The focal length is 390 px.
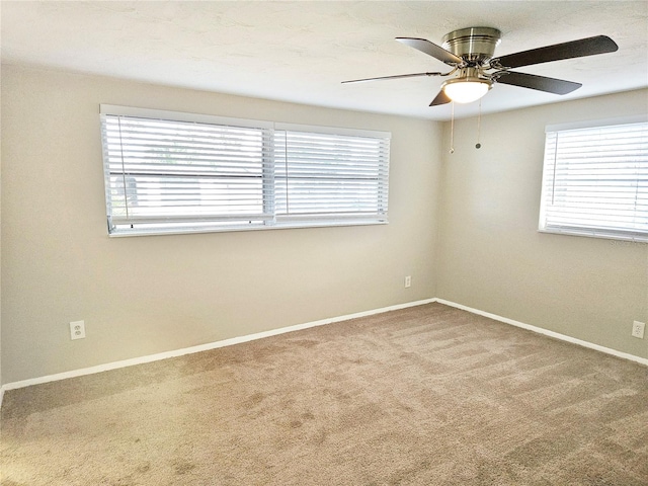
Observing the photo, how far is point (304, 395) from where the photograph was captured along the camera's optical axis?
2.62m

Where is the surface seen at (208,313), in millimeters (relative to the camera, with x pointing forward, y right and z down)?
(3348, -997, 605)

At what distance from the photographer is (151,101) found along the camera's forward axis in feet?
9.59

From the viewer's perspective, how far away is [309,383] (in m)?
2.78

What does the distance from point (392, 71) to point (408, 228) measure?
2277 millimetres

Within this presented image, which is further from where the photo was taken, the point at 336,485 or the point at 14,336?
the point at 14,336

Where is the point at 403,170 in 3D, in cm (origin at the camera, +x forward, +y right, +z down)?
(435, 89, -81)

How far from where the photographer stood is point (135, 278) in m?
3.01

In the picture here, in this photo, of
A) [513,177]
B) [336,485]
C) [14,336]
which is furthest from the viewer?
[513,177]

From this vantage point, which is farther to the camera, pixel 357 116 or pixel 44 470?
pixel 357 116

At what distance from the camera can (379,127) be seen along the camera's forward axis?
13.5 ft

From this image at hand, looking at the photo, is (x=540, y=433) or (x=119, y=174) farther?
(x=119, y=174)

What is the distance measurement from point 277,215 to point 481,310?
2506mm

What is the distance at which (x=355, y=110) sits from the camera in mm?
3893

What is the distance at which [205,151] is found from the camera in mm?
3176

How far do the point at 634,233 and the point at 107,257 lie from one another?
4.10 meters

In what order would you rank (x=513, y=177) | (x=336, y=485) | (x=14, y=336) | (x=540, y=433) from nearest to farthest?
(x=336, y=485), (x=540, y=433), (x=14, y=336), (x=513, y=177)

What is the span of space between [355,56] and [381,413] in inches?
84.4

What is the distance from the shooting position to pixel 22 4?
1.61 meters

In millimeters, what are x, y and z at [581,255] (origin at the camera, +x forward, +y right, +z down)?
(3438, 2275, 112)

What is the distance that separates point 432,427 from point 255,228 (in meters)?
2.11

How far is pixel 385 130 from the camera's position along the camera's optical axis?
4148 millimetres

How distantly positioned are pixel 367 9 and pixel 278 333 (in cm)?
285
